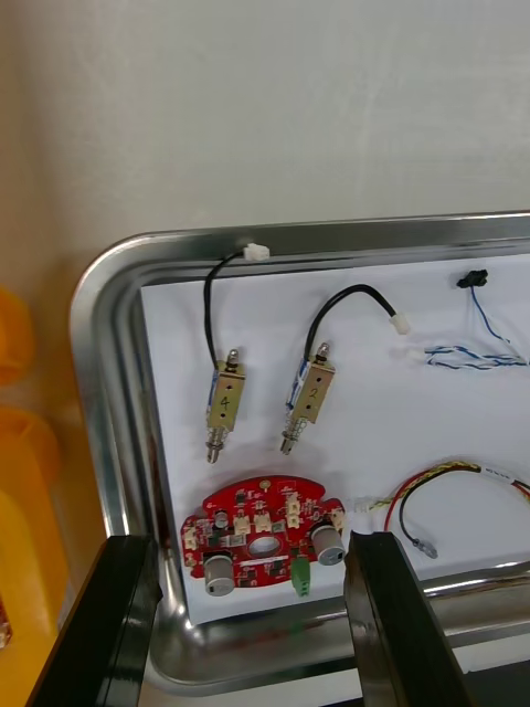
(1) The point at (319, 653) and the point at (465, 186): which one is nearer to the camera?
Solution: The point at (465, 186), it seems.
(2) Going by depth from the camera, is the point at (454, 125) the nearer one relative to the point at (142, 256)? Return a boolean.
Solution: False
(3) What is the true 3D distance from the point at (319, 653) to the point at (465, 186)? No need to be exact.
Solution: That's roughly 271mm.
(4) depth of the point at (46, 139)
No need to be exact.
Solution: 177mm from the camera.
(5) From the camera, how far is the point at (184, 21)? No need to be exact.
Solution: Maybe 173mm.
